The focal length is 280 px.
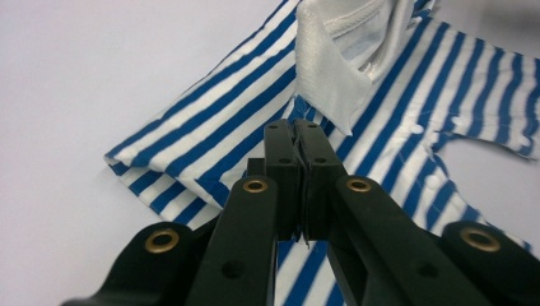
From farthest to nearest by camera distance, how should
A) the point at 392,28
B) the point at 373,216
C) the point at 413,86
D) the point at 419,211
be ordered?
the point at 413,86
the point at 392,28
the point at 419,211
the point at 373,216

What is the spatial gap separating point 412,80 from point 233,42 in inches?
6.31

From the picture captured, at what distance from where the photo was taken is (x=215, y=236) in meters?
0.060

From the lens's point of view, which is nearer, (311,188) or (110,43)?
(311,188)

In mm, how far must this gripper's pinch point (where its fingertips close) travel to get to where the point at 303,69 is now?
57

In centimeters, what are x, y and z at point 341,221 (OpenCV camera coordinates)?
(1.9, 1.8, 7.2)

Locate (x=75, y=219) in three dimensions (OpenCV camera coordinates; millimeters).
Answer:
(-113, 39, 160)

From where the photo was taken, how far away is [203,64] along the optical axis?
231 millimetres

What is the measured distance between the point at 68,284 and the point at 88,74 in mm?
156

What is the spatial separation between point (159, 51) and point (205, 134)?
9.7cm

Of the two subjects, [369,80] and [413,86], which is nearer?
[369,80]

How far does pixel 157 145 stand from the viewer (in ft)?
0.603

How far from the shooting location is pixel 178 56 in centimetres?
23.3

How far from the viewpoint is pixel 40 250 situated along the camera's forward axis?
0.150m

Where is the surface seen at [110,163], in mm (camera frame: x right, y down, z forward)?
(-103, 7, 178)

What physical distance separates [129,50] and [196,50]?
5.6 centimetres

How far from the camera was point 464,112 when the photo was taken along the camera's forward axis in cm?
22.3

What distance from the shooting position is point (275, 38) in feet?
0.830

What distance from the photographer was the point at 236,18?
0.868 ft

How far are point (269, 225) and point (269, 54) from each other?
20.6cm

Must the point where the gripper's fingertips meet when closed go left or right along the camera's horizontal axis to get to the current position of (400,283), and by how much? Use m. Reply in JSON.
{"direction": "right", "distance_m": 0.018}

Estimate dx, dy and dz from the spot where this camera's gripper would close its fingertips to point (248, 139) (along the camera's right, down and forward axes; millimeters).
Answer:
(-20, -5, 88)

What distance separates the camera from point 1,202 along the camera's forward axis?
16.2 centimetres

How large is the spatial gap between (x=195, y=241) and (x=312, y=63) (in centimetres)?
11.4

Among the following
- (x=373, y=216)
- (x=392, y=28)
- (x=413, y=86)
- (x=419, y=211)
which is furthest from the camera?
(x=413, y=86)

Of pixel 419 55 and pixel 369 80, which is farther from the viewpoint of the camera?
pixel 419 55

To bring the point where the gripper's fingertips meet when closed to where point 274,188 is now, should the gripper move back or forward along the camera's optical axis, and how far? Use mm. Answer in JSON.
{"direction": "back", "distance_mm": 30}
